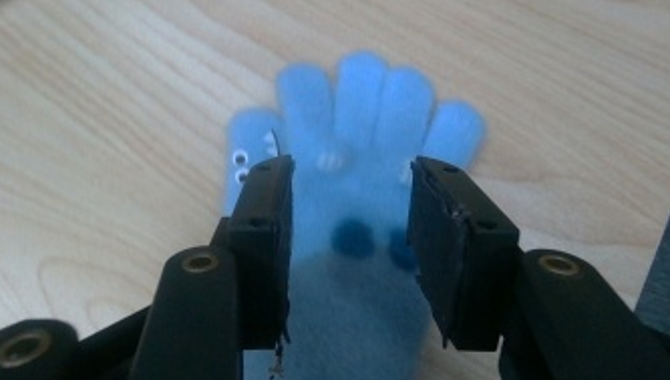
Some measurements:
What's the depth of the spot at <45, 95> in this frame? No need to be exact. 6 inches
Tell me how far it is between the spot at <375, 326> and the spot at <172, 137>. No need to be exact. 4 inches
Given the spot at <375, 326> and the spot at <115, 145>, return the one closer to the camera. The spot at <375, 326>
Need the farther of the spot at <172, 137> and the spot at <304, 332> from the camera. The spot at <172, 137>
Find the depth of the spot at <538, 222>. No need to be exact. 6 inches
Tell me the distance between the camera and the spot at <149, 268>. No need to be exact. 6 inches
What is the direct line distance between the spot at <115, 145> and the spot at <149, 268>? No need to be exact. 2 inches
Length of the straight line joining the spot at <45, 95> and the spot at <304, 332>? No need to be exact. 5 inches
